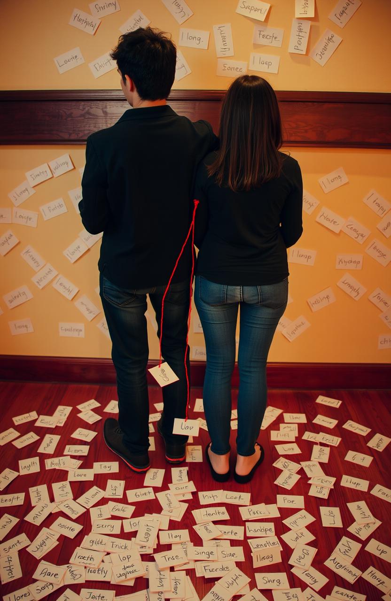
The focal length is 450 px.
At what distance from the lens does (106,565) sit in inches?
53.6

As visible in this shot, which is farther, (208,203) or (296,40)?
(296,40)

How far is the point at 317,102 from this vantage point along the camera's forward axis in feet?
5.91

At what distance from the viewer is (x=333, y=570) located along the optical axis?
4.46ft

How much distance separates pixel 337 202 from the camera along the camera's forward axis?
1.96 meters

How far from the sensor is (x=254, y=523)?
151 cm

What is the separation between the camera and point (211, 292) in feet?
4.60

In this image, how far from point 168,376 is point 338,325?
1010 millimetres

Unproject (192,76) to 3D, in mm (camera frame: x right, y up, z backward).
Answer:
(-10, 908, -1807)

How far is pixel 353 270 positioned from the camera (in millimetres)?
2062

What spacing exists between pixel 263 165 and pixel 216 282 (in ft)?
1.22

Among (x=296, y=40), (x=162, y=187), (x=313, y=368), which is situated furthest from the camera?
(x=313, y=368)

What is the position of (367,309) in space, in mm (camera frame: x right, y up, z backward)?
(818, -41, -2127)

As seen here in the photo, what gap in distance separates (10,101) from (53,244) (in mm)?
619

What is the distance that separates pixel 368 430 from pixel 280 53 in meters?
1.62

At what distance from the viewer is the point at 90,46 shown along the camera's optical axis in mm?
1800

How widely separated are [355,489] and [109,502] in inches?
35.4

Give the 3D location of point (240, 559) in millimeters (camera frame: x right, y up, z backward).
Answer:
(139, -806, -1387)

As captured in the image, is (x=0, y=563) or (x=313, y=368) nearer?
(x=0, y=563)

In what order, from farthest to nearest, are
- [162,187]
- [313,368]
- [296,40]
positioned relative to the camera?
[313,368]
[296,40]
[162,187]

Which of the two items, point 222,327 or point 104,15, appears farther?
point 104,15

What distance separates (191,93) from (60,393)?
59.0 inches

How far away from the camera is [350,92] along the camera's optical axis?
1.80m
